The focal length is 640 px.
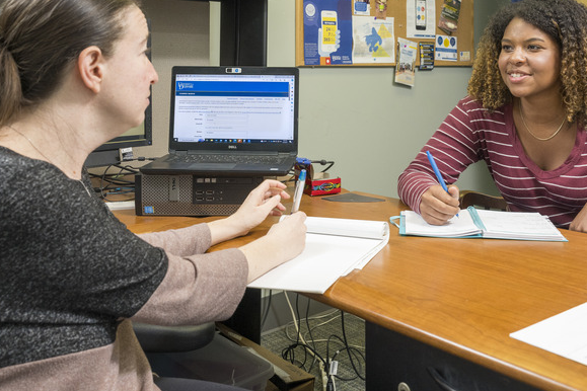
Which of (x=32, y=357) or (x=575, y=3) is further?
(x=575, y=3)

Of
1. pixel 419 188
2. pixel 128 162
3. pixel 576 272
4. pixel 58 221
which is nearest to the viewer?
pixel 58 221

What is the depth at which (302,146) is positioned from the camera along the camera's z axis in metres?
2.63

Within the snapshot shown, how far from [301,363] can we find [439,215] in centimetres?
119

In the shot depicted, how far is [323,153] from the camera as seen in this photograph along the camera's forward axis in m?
2.71

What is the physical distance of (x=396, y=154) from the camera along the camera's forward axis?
3.00m

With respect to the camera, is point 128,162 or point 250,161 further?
point 128,162

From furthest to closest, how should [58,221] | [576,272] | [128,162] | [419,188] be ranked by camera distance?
[128,162]
[419,188]
[576,272]
[58,221]

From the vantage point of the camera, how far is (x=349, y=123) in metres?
2.76

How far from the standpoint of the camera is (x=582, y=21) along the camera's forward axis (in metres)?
1.62

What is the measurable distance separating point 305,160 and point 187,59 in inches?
24.9

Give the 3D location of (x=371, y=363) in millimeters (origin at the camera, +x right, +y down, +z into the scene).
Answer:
(156, 333, 1279)

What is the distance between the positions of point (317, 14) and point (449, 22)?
0.85m

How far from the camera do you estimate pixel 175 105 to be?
5.94 feet

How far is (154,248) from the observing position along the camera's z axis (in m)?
0.84

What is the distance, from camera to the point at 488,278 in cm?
105

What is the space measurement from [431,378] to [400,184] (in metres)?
0.64

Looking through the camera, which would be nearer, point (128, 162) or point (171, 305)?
point (171, 305)

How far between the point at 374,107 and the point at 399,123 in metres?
0.19

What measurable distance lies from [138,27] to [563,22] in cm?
118

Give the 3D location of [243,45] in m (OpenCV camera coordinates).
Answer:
(-0.16, -0.50, 2.11)

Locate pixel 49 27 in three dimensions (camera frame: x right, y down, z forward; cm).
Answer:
(-31, -22, 82)

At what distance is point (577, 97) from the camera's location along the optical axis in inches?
62.2
